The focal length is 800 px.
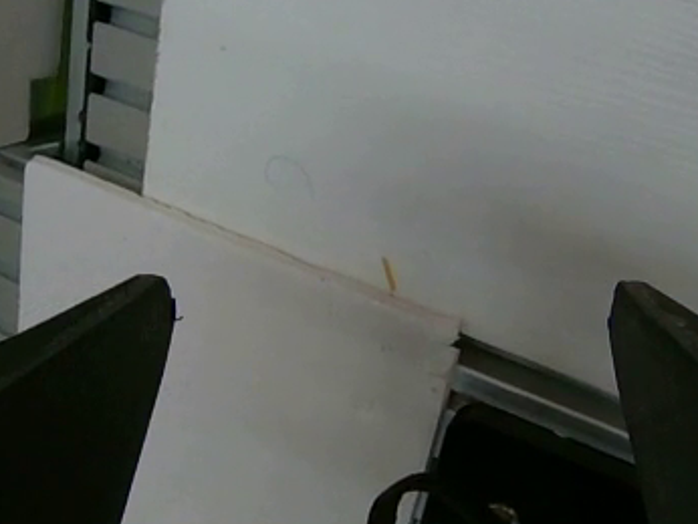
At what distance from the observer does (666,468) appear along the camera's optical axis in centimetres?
11.4

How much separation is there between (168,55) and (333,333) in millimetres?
115

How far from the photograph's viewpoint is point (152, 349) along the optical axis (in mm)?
146

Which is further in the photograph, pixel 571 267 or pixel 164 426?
pixel 164 426

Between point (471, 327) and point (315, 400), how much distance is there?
0.227 ft

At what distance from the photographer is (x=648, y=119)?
8.53 inches

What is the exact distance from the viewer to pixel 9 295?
362 millimetres

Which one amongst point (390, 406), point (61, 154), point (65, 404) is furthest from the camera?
point (61, 154)

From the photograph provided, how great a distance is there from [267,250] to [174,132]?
0.183 feet

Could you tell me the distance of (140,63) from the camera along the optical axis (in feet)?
1.011

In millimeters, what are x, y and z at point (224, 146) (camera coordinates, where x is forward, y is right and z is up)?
(287, -44, 42)

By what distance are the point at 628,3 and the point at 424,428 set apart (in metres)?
0.157

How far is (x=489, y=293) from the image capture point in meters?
0.258

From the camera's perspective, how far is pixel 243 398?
1.036 ft

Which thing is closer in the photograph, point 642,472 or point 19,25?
point 642,472

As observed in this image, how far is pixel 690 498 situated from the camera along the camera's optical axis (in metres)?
0.104

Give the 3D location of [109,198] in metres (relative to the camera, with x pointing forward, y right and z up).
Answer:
(0.312, -0.091, 0.025)

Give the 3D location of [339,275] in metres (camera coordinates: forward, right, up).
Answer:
(0.282, -0.003, -0.004)

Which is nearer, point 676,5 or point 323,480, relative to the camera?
point 676,5

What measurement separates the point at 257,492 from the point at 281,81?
16.7 cm

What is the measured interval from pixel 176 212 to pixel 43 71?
119mm

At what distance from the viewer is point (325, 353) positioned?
29.1 cm

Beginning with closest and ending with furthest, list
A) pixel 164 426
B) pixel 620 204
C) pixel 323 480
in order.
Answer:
1. pixel 620 204
2. pixel 323 480
3. pixel 164 426
